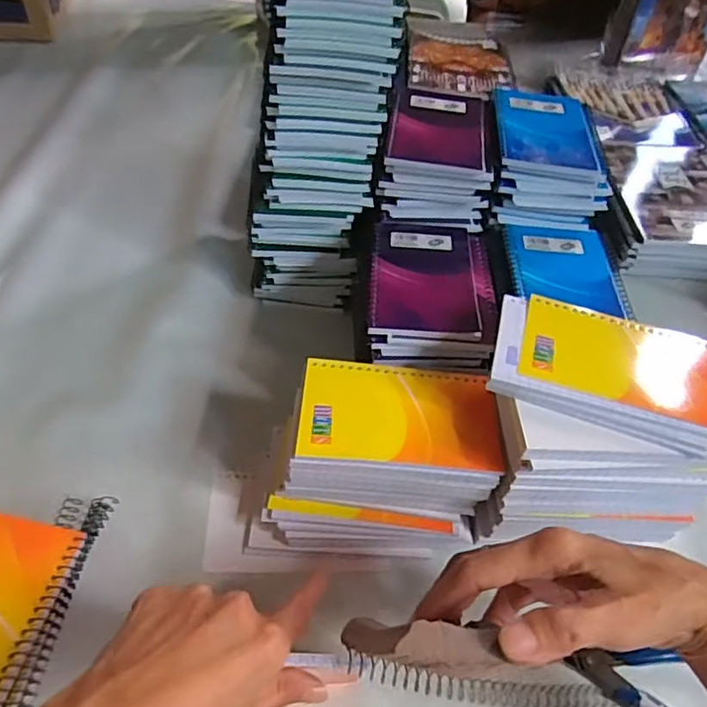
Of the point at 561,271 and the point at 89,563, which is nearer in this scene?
the point at 89,563

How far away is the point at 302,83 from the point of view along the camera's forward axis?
43.3 cm

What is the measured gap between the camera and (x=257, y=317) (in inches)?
22.87

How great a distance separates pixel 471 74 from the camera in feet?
2.804

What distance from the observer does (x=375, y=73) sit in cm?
43.0

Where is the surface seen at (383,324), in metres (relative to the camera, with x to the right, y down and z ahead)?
(0.022, -0.021, 0.426)

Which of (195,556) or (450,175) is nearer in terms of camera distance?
(195,556)

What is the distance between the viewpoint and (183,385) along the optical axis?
0.513 m

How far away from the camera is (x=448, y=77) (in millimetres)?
838

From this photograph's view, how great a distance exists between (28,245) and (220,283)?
0.204 meters

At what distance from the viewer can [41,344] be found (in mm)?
526

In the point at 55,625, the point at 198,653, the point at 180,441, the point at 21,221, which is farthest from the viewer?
the point at 21,221

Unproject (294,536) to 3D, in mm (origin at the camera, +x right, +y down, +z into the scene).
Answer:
(-41, 127, 414)

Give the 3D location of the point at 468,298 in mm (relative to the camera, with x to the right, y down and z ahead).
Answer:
(86, -42, 447)

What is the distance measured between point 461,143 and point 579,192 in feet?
0.353

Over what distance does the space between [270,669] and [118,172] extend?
0.626 m

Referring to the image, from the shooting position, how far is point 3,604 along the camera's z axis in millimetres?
340

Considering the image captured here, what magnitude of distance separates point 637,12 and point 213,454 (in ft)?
3.247

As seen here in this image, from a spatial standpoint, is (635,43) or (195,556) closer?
(195,556)

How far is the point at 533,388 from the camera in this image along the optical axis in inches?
14.02

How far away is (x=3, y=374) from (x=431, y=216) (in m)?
0.387

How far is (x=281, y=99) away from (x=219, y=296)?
21.6cm

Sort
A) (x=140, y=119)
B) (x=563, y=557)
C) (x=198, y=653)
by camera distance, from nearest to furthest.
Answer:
(x=198, y=653) < (x=563, y=557) < (x=140, y=119)
